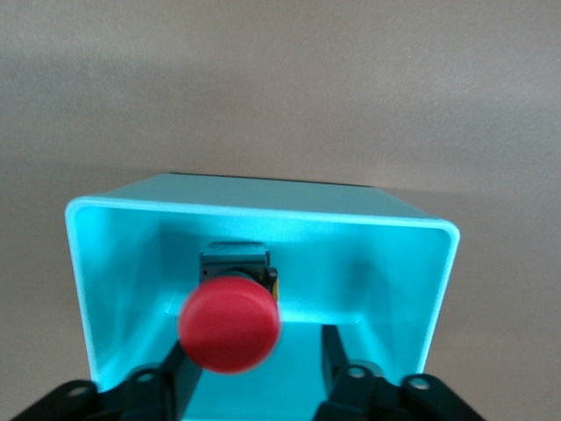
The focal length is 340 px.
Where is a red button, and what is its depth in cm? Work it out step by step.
Position in the image: (229, 328)
Edges: (207, 368), (251, 281)
Size in the image = √((251 − 207)² + (368 − 281)²) = 97 px
Physical size ≈ 4.2 cm
Distance = focal length × physical size / size in the image = 340 × 4.2 / 97 = 14.7 cm
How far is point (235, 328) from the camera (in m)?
0.141
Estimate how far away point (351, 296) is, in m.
0.215
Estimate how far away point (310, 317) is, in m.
0.219
